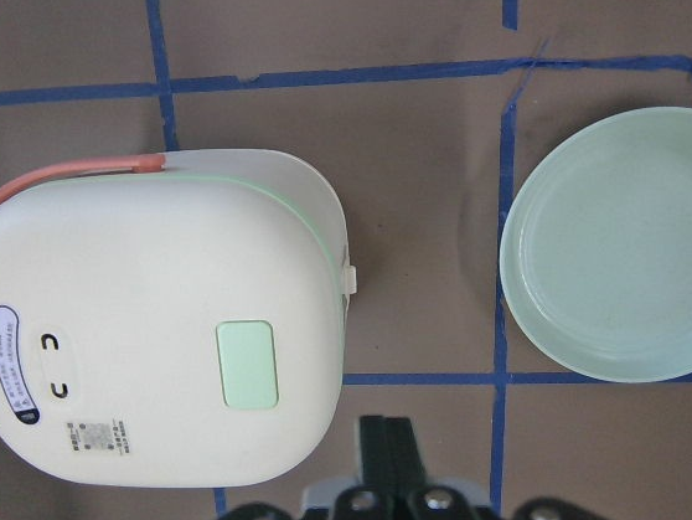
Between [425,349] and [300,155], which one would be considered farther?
[425,349]

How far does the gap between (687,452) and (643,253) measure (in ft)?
0.60

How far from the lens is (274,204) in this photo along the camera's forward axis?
26.5 centimetres

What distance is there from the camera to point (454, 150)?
16.15 inches

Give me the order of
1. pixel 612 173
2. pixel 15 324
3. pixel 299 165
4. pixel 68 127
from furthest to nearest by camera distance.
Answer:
pixel 68 127
pixel 612 173
pixel 299 165
pixel 15 324

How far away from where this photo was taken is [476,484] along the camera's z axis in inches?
19.68

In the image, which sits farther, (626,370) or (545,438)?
(545,438)

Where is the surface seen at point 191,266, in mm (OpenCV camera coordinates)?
(-68, 3, 254)

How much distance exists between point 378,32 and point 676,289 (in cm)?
28.5

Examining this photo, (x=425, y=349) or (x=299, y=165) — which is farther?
(x=425, y=349)

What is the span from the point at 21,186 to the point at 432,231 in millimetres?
270

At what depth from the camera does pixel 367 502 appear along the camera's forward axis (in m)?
0.11

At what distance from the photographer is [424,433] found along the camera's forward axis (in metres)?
0.49

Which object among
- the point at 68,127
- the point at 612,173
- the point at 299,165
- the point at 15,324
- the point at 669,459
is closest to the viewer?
the point at 15,324

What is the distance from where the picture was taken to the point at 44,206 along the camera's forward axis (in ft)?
0.85

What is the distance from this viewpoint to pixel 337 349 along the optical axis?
287mm

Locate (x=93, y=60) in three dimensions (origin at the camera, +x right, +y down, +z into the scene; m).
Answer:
(-0.182, -0.144, 0.409)

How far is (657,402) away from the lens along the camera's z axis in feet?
1.51

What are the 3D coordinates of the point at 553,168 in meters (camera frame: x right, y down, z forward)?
(0.142, -0.063, 0.391)

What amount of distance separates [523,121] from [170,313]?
10.85 inches

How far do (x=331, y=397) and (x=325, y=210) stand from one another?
0.353 ft

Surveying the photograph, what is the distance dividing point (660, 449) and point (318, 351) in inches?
14.03

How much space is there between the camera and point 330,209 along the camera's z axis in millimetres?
358
